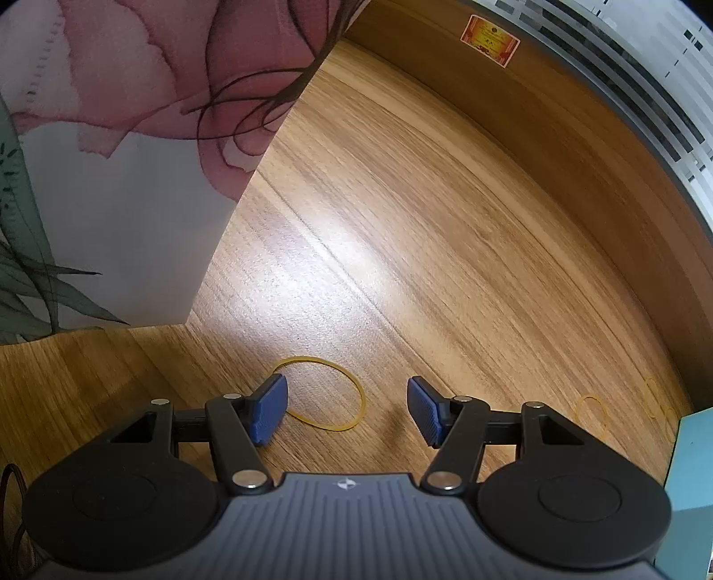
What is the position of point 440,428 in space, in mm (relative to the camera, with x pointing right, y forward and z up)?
(28, 96, -39)

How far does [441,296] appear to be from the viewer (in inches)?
8.15

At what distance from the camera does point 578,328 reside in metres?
0.235

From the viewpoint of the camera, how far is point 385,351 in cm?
18.2

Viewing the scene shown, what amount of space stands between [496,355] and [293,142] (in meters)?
0.212

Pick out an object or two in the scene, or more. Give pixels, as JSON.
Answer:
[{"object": "yellow rubber band", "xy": [328, 387]}]

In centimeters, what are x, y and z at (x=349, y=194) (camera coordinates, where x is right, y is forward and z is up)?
(-0.2, 22.1, 7.5)

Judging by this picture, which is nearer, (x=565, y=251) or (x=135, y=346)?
(x=135, y=346)

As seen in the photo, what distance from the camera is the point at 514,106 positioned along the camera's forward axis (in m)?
0.282

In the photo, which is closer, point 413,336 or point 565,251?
point 413,336

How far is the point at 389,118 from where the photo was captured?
274 mm

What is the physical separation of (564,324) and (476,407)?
197 millimetres

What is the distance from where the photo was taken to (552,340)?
22.0 centimetres

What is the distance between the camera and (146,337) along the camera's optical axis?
147mm

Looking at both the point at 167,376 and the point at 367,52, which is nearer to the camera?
the point at 167,376

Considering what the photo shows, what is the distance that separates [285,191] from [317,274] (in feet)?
0.213

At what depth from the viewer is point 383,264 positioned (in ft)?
0.672

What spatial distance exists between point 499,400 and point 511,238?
5.40 inches
